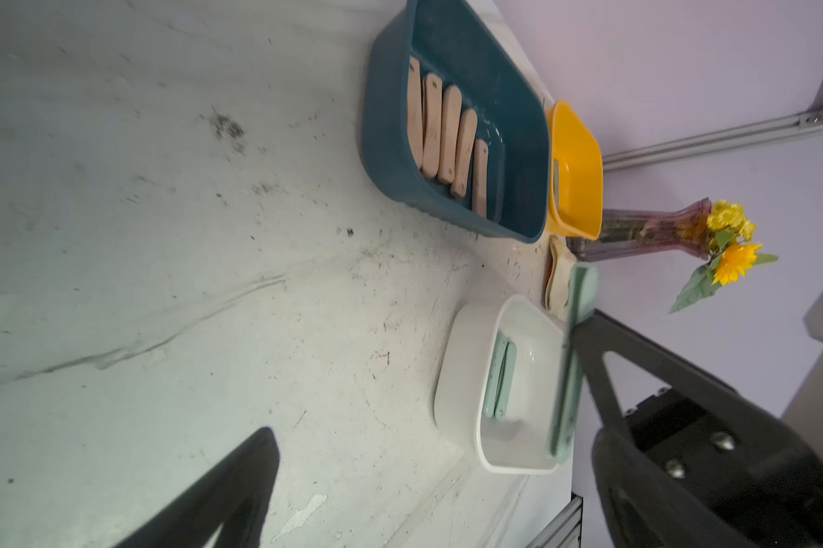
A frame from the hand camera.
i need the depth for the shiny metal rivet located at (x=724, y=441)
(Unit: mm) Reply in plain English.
Depth: 124 mm.
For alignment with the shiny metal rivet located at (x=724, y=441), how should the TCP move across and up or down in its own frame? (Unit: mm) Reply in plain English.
Shift 113 mm right and 26 mm down.
